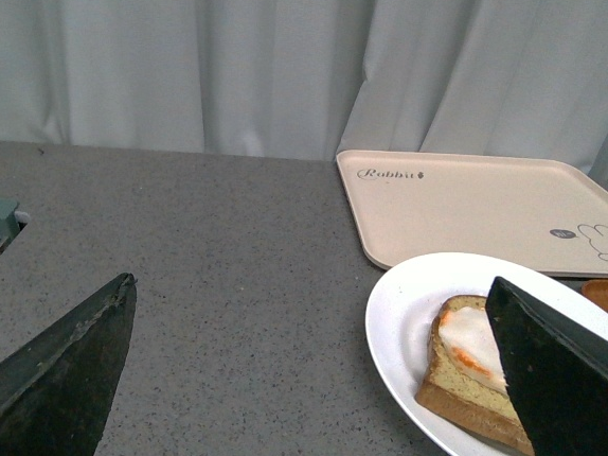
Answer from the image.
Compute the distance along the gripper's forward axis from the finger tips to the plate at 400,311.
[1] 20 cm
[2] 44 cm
1
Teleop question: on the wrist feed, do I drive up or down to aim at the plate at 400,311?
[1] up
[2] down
2
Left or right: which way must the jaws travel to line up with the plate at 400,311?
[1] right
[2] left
1
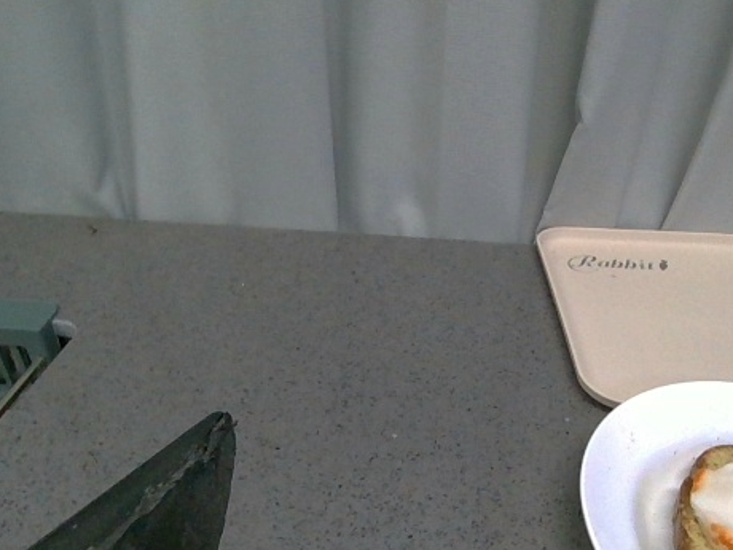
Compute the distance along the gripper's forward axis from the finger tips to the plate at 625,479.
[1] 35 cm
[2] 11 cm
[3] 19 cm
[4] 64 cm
3
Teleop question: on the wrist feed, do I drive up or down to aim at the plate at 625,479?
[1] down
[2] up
1
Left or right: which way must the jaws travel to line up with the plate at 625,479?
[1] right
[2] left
1
